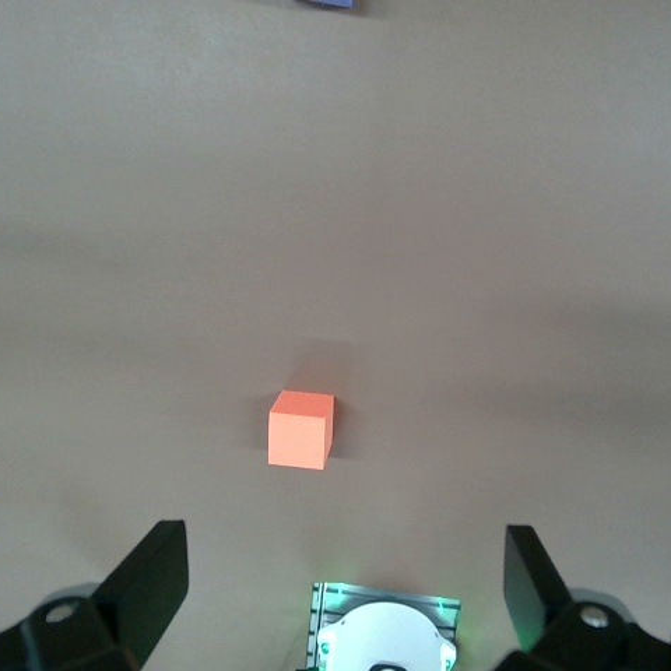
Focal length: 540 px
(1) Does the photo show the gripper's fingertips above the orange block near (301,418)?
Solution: no
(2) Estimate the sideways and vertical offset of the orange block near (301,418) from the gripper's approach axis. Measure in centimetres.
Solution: 7.4cm left, 7.1cm down
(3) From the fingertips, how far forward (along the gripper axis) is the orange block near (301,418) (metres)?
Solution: approximately 0.395m
